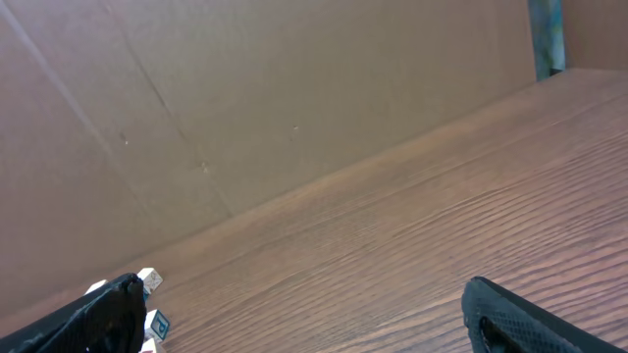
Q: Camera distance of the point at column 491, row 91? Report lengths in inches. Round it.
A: about 24 in
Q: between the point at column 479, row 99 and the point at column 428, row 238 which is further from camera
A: the point at column 479, row 99
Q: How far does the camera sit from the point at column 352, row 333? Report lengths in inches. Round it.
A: about 12 in
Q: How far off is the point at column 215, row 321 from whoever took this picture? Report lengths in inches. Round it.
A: about 16 in
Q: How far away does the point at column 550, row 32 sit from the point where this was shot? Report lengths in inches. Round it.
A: about 23 in
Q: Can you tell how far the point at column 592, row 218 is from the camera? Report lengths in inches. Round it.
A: about 12 in
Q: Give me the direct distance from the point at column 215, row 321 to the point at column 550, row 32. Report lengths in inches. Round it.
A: about 29 in
